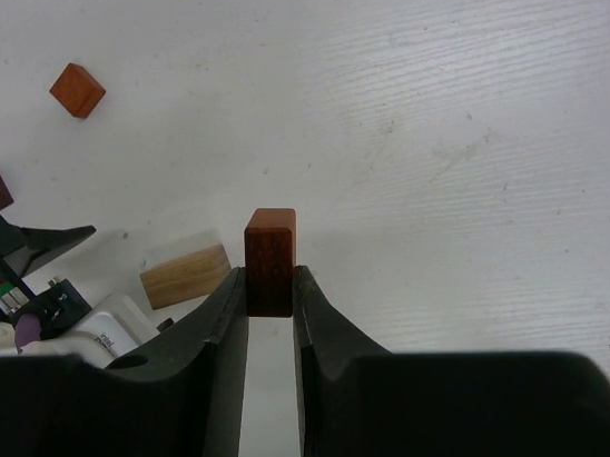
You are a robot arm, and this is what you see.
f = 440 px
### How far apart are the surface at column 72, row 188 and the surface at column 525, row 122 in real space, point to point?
34.3 centimetres

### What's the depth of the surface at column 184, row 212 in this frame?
34.0 centimetres

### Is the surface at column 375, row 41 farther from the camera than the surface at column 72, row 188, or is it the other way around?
the surface at column 72, row 188

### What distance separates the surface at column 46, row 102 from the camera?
34.4 centimetres

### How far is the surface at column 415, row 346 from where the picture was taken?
32.6 centimetres

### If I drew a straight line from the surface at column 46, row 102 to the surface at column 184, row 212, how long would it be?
14.7 centimetres

